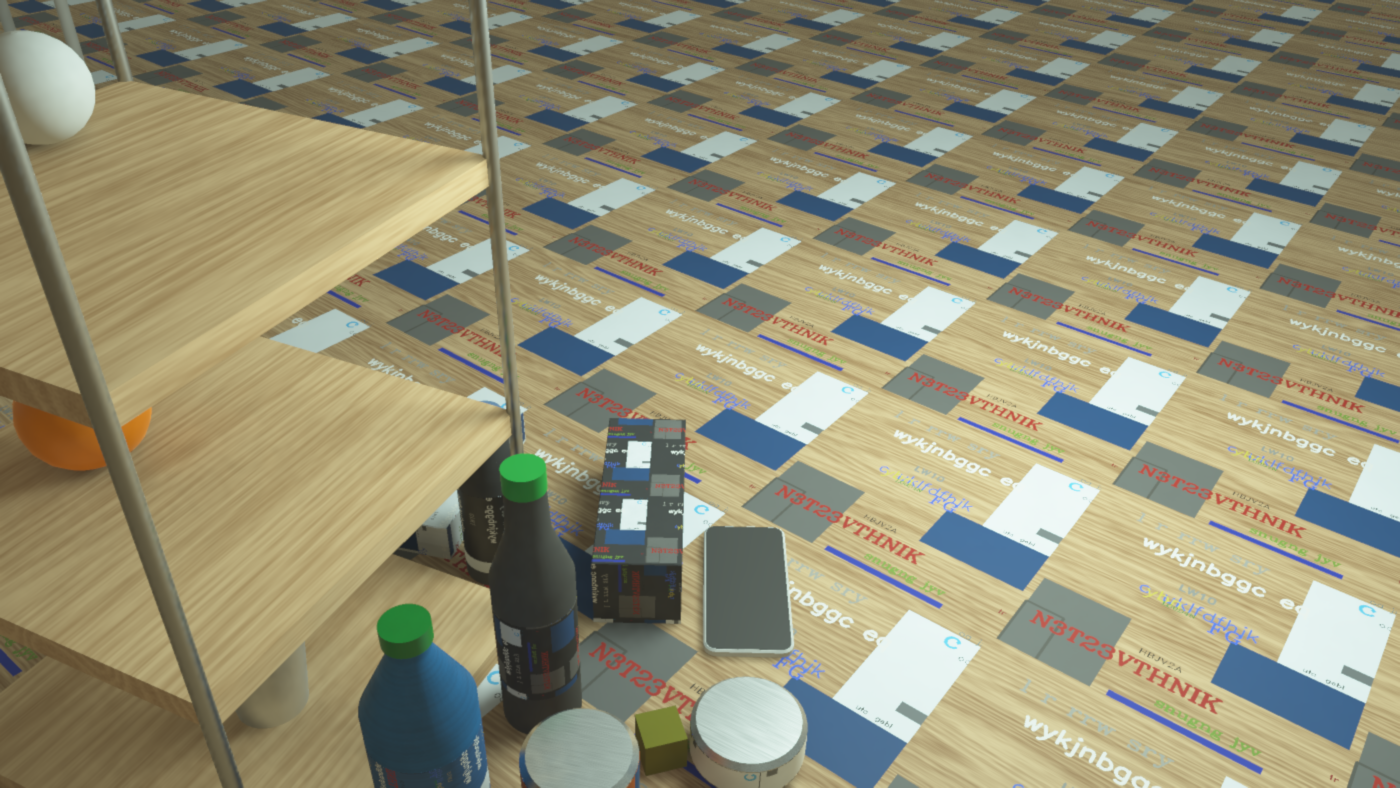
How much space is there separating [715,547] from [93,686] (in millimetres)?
502

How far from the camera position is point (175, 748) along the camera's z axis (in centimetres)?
77.2

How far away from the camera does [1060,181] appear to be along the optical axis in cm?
169.8

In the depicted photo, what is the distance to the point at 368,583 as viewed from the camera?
2.992 ft

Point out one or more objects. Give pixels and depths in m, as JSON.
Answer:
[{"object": "box", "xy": [640, 523], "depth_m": 0.908}]

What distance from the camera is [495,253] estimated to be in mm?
710

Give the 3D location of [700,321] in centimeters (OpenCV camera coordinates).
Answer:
(0.1, -8.8, 131.6)

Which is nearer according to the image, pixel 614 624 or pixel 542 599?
pixel 542 599

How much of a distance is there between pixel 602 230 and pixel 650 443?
0.590 meters

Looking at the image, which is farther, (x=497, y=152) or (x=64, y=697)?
(x=64, y=697)

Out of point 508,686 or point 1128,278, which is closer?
point 508,686

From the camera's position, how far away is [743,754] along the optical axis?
2.492 feet

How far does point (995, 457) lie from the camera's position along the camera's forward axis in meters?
1.107

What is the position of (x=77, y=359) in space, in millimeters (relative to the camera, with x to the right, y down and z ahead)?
(-249, -14, 435)

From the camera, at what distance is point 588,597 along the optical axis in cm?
93.0

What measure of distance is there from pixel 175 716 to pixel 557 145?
1174 millimetres

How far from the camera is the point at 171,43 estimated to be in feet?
7.074

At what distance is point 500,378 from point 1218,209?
3.652ft
